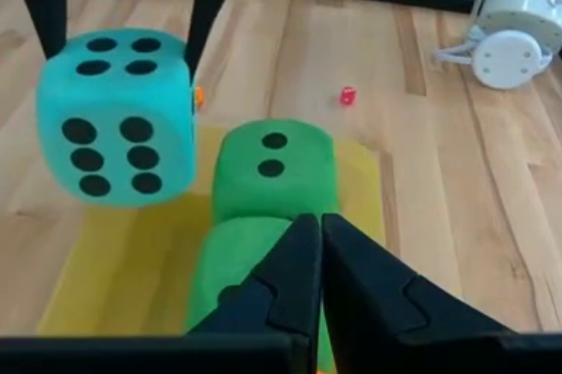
<question>Measure how far the teal die located at [114, 89] and the yellow tray located at [123, 285] are from each other.</question>
<answer>~0.154m</answer>
<question>What distance is the teal die located at [114, 89] from the camera at?</question>
<answer>~0.235m</answer>
<question>How wide must the gripper open to fit around the teal die located at [114, 89]?</question>
<answer>~0.076m</answer>
